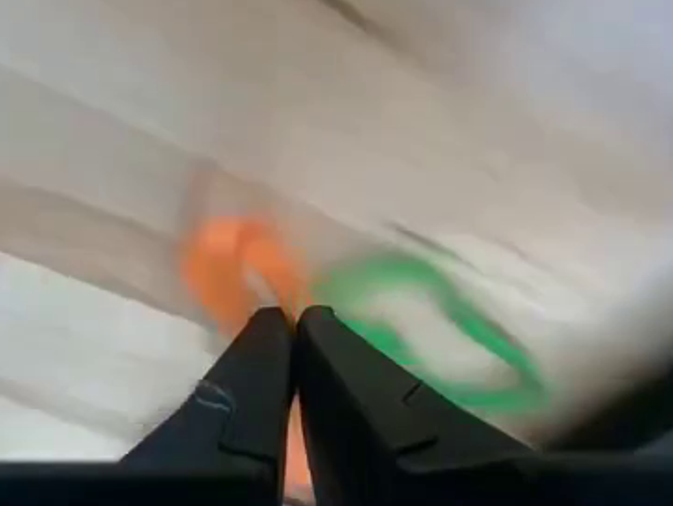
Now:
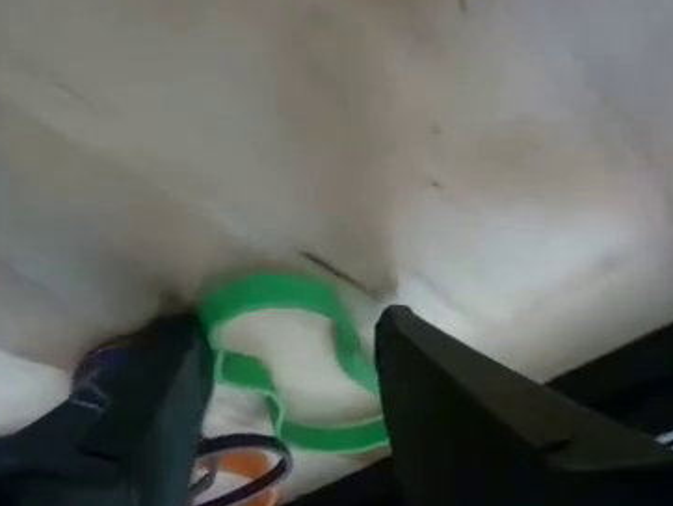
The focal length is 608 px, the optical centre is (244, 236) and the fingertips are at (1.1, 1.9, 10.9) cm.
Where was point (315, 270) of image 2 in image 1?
[417, 246]
